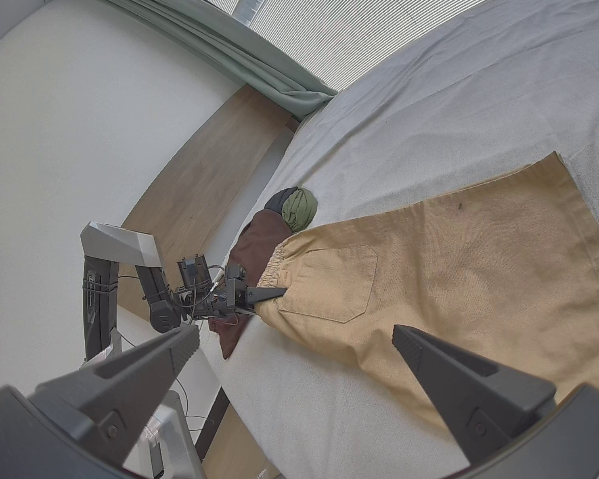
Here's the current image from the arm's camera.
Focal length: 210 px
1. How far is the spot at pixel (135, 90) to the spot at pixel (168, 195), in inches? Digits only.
27.8
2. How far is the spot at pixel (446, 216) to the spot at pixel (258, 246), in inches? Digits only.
18.0
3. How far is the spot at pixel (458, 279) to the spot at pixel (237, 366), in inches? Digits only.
18.2
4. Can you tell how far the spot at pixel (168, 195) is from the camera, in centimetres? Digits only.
87.7
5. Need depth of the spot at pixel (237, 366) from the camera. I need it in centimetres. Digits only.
43.2
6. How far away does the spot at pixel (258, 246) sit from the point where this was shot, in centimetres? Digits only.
57.4
